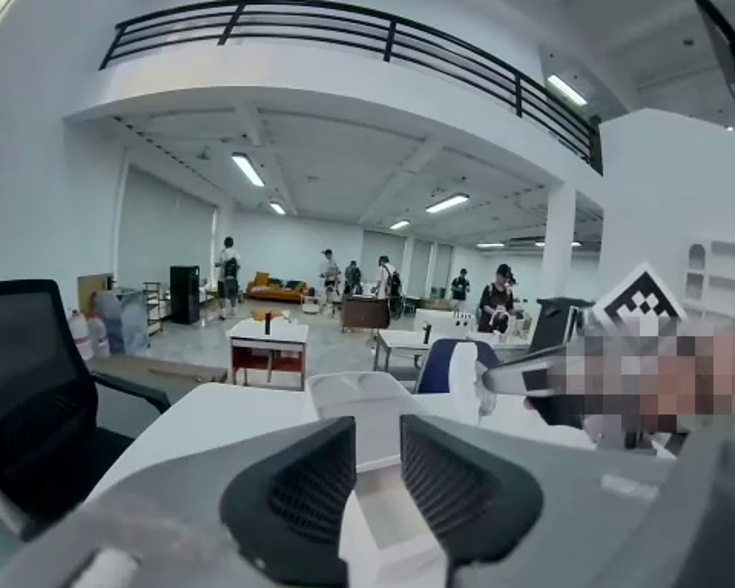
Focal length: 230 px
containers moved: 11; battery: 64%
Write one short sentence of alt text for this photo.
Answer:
A dark gripper reaches over a white table in a large white room where several people stand among desks and furniture.
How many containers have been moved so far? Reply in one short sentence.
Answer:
So far, 11 containers have been moved.
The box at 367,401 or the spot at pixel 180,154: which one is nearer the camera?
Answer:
The box at 367,401, I think.
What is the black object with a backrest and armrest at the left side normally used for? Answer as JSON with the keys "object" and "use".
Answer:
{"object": "office chair", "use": "sitting at a desk"}
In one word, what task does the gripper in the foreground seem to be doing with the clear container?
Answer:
Grasping
